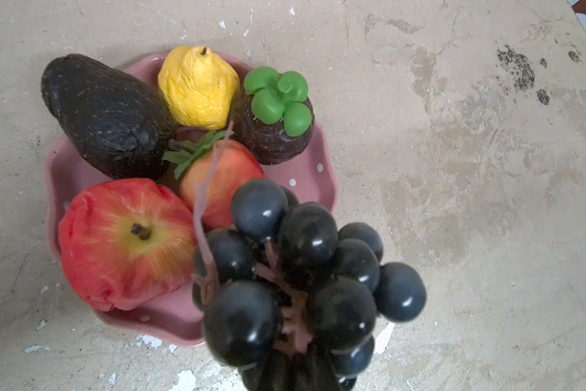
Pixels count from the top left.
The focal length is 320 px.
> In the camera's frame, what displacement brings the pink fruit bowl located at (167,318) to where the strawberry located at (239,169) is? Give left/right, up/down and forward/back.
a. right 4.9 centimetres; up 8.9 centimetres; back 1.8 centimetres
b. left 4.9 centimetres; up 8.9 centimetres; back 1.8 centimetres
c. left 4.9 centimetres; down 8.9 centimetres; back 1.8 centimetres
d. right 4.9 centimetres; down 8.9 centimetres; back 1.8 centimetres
a
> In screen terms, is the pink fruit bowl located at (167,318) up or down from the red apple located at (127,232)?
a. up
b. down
b
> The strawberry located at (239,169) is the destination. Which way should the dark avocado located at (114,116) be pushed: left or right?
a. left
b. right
b
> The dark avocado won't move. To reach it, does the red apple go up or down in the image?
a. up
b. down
a
